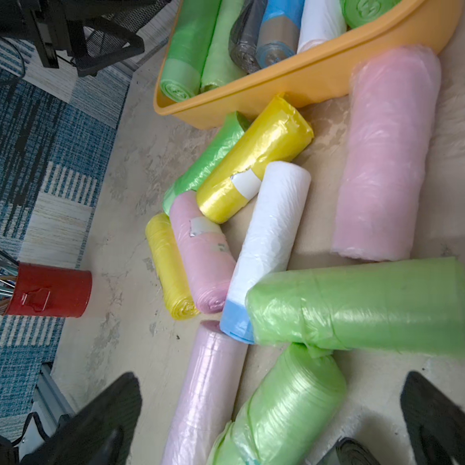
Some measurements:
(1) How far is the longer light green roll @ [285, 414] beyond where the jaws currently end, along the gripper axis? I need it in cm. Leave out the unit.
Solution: 4.6
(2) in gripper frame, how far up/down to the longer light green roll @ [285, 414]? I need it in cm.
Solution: down 8.5
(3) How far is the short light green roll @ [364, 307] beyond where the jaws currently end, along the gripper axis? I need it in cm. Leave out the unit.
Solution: 6.2
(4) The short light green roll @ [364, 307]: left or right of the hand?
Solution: right
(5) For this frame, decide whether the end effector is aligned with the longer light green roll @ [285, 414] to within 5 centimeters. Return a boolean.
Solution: false
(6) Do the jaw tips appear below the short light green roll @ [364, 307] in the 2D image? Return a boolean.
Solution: true
